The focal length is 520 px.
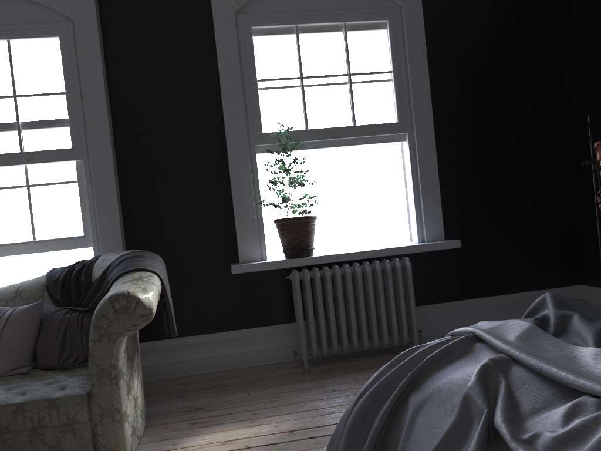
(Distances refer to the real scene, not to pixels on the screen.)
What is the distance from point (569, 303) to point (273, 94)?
3143 mm

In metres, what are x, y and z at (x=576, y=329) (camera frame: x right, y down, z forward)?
(0.96, 0.33, 1.82)

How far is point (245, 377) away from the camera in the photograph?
166 inches

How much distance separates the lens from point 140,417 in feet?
10.4

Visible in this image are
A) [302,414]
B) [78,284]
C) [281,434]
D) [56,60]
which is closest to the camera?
[281,434]

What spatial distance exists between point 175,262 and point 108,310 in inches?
67.2

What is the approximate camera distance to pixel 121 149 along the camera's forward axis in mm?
4393

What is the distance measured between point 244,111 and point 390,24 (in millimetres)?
1518

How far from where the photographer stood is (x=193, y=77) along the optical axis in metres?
4.47

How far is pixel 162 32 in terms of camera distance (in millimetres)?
4428

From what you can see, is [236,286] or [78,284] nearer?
[78,284]

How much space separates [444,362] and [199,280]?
2.91 m

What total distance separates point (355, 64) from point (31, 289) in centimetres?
318

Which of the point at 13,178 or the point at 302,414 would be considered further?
the point at 13,178

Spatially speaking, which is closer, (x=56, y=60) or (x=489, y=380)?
(x=489, y=380)

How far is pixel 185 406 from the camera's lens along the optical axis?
3.69 metres

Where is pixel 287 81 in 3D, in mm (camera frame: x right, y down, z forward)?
(-114, -1332, 4505)

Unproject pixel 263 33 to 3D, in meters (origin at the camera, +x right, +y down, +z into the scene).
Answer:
(-0.31, -1.74, 4.47)

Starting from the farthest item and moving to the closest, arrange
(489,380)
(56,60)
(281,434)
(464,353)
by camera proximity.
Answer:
(56,60) → (281,434) → (464,353) → (489,380)

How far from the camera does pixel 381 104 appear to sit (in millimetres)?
4625

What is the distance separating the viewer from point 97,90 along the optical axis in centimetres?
423

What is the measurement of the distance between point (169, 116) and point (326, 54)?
4.79ft

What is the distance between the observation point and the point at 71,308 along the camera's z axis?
3428mm
